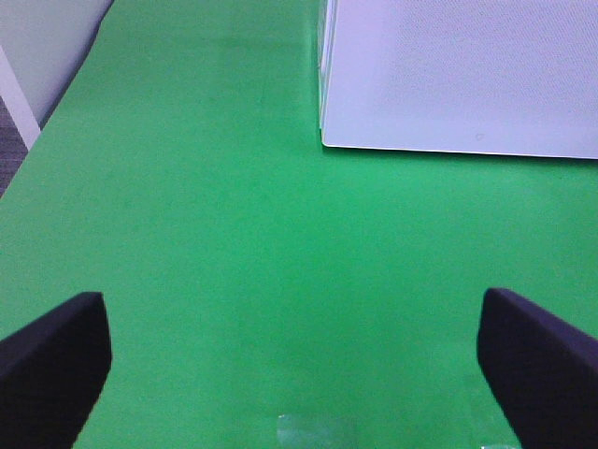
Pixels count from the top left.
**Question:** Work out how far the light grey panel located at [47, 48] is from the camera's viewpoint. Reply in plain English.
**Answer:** The light grey panel located at [47, 48] has a depth from the camera of 22.9 inches.

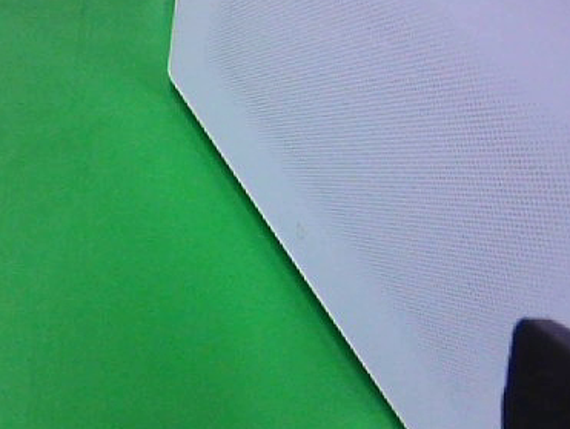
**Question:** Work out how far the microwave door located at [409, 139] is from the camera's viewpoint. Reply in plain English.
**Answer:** The microwave door located at [409, 139] has a depth from the camera of 12.8 inches.

